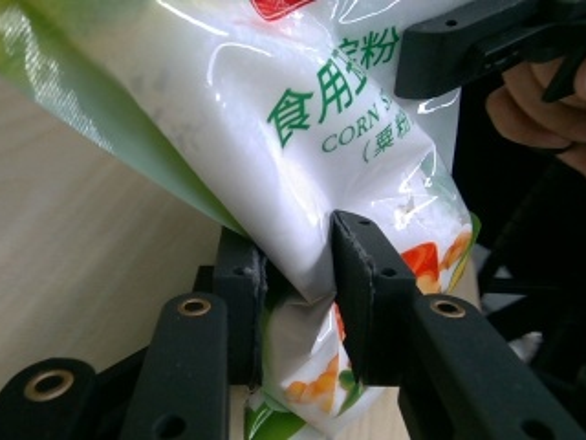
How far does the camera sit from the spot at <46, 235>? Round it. 0.13 metres.
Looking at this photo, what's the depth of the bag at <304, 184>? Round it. It's about 0.09 metres away.
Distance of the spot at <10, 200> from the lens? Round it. Roughly 0.13 metres from the viewpoint.
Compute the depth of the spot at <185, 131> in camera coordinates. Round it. Roughly 0.07 metres from the viewpoint.
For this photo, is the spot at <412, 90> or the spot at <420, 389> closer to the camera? The spot at <420, 389>, by the look of it.
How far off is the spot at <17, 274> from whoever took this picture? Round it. Depth: 0.12 metres.
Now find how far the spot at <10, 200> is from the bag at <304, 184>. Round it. I get 0.11 metres.
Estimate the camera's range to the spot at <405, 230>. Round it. 0.10 metres or so.
